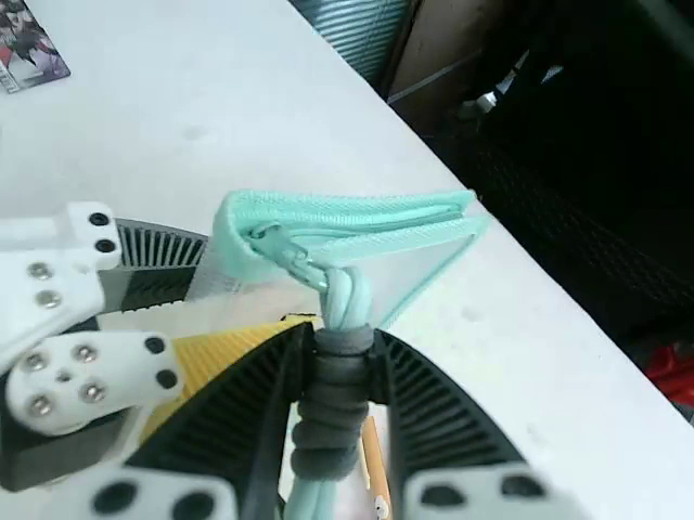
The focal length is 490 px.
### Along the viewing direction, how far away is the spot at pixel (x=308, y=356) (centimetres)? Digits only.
12.7

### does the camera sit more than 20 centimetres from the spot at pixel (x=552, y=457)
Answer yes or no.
Yes.

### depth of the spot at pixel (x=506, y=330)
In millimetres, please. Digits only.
423

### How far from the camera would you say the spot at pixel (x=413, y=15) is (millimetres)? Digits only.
1038

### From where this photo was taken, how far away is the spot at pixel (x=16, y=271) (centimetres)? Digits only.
13.1

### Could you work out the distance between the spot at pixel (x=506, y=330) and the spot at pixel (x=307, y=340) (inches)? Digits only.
13.0

